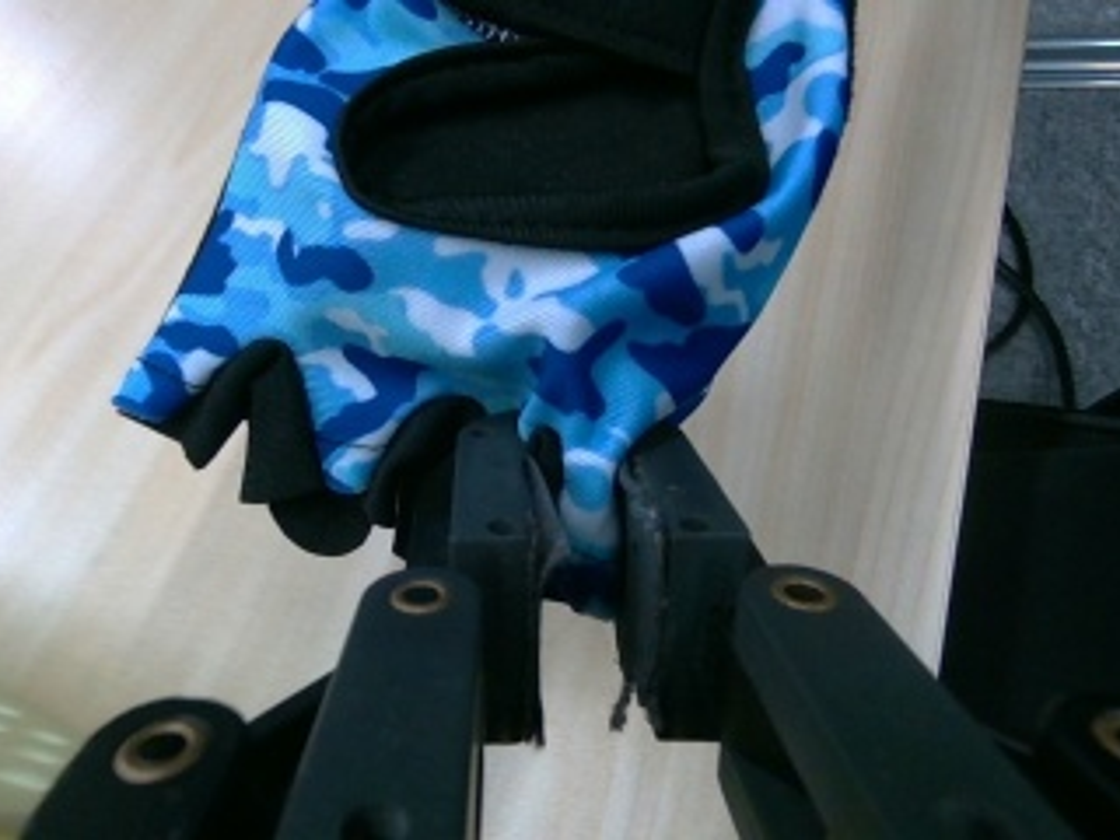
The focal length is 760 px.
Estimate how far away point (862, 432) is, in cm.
16.2
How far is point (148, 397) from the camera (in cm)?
9.2
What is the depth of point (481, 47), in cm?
9.3
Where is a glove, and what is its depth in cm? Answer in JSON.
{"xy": [533, 166], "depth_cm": 9.2}
